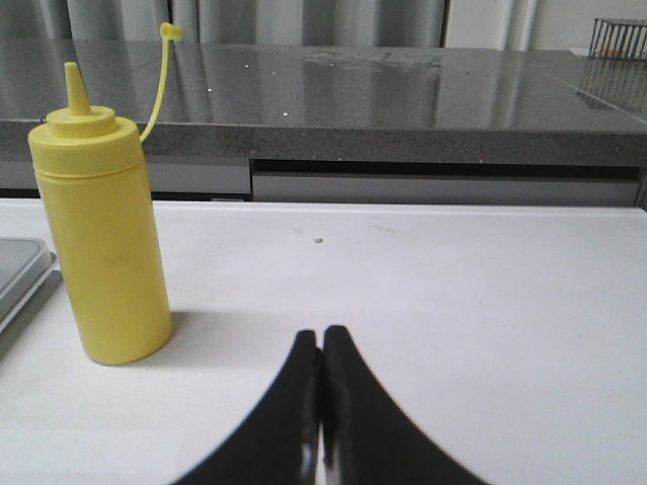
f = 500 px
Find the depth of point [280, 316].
~40.7 centimetres

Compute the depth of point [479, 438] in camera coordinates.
~30.5 centimetres

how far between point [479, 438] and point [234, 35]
~103.0 centimetres

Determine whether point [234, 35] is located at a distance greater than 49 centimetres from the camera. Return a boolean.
true

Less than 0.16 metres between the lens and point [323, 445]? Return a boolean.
true

